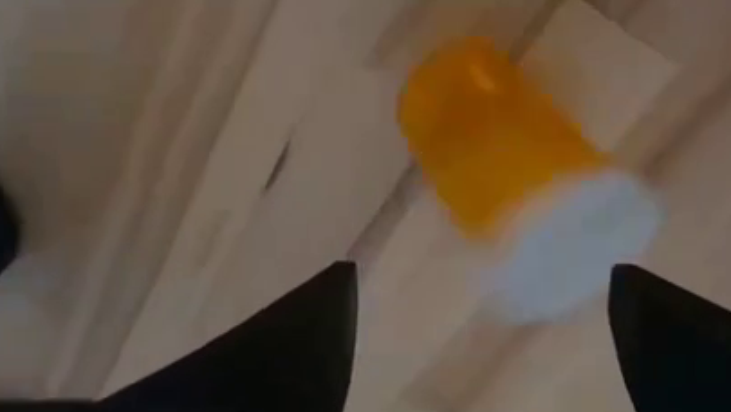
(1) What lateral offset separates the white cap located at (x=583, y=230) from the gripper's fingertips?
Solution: Right: 0.9 inches
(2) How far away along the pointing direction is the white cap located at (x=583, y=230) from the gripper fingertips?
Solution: 1.1 inches
